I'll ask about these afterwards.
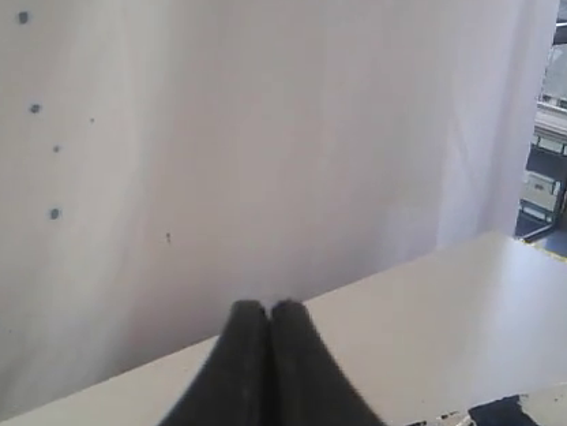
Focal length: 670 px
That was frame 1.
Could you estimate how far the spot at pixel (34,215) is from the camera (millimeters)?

600 mm

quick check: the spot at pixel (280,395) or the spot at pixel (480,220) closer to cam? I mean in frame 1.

the spot at pixel (280,395)

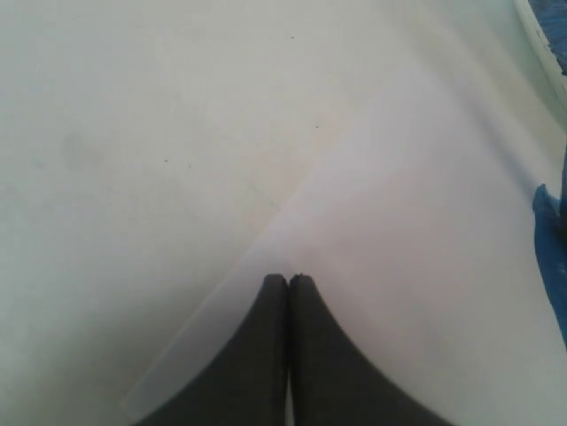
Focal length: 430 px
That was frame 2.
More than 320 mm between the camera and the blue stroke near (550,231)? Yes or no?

no

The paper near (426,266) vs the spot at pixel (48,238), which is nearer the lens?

the spot at pixel (48,238)

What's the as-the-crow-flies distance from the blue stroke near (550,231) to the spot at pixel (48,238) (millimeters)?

182 mm

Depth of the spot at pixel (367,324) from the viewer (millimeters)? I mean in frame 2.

128 mm

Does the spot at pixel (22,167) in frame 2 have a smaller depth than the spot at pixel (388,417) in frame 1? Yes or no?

yes

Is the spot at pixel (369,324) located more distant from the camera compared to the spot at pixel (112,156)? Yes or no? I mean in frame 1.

yes

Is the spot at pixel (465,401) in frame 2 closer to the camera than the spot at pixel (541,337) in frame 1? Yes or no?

yes

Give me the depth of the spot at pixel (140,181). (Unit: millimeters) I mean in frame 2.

124 mm

